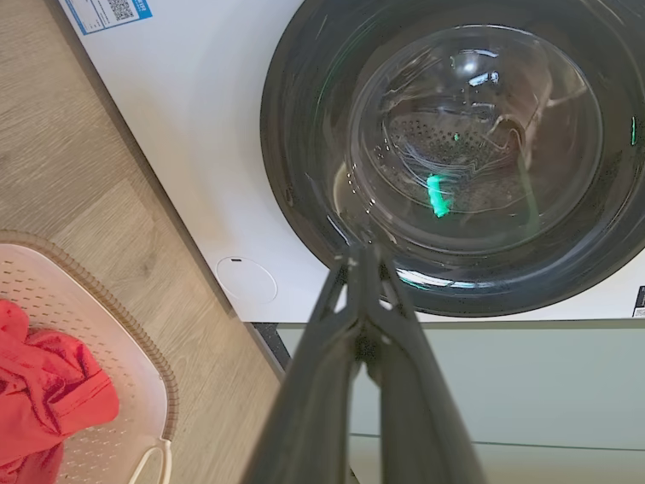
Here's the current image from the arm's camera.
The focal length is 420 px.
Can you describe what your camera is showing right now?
My gripper is in front of a white appliance with a round, dark-rimmed glass door, and a pale basket holding red fabric sits on a wood-look floor.

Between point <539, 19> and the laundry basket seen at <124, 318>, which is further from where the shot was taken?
laundry basket seen at <124, 318>

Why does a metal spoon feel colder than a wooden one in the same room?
Metal conducts heat away from your hand faster than wood does, so it feels colder even at the same temperature.

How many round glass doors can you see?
I can see one round glass door.

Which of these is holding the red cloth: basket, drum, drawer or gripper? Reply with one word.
Basket

